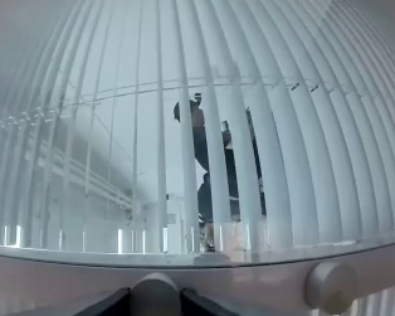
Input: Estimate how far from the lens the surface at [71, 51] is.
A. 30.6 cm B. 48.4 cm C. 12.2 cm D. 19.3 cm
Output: D
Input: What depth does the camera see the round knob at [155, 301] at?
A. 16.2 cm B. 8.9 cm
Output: B
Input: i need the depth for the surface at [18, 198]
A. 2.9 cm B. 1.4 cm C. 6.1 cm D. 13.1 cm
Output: D
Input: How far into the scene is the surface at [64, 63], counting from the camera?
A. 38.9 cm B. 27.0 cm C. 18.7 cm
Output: C
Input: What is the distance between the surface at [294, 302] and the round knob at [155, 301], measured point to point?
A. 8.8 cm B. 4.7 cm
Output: A
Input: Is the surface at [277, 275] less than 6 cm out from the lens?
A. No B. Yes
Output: A
